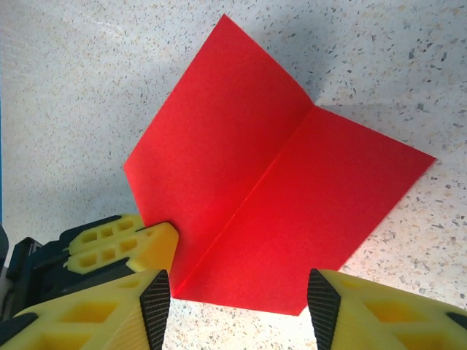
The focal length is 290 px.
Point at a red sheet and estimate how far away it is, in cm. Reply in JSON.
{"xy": [273, 186], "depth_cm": 20.1}
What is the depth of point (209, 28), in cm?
25.5
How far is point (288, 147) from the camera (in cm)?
19.7
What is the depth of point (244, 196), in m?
0.206
